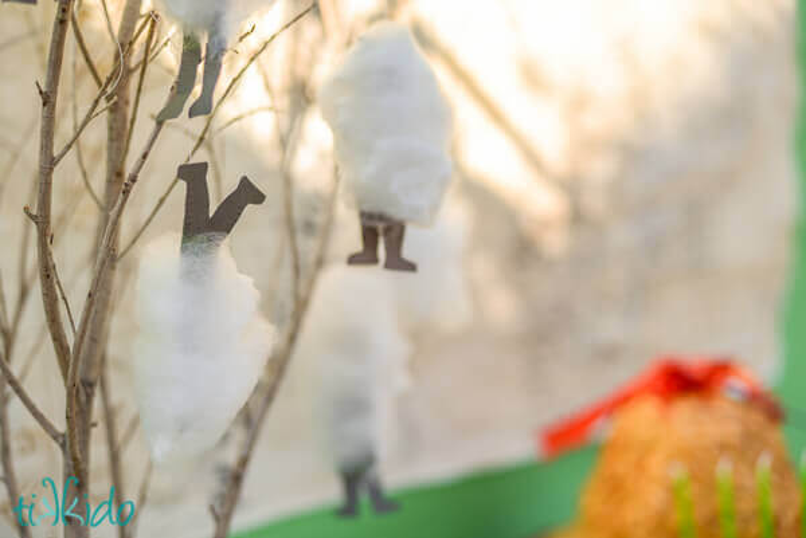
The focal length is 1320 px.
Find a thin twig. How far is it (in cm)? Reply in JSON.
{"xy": [102, 277], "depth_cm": 56.4}
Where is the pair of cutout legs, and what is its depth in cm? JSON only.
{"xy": [191, 73], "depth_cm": 55.1}
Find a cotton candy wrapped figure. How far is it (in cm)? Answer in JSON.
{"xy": [198, 326], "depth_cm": 55.3}
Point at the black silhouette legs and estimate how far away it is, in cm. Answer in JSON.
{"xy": [202, 205], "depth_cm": 55.6}
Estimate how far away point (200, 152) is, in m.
0.59
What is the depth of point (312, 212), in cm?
73.3
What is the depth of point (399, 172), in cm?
60.6
